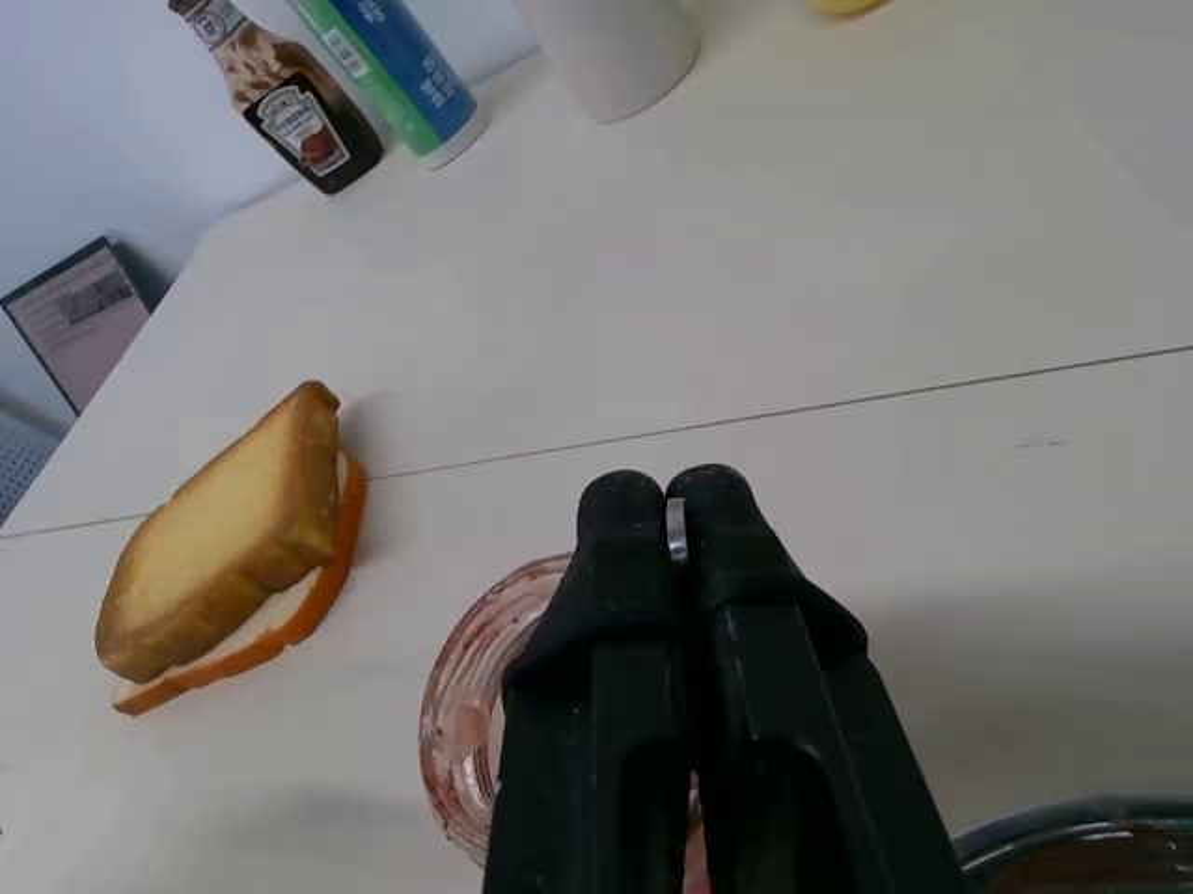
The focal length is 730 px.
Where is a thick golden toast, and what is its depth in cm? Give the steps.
Pixel: (250, 526)
Endpoints: (99, 653), (337, 455)
Size in pixels = sqrt((337 - 99)^2 + (653 - 455)^2) = 310 px
Real size: about 13.5 cm
Depth = focal length * real size / size in pixels = 730 * 13.5 / 310 = 31.8 cm
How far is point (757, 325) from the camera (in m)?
0.265
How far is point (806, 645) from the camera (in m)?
0.063
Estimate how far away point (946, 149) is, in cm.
26.4
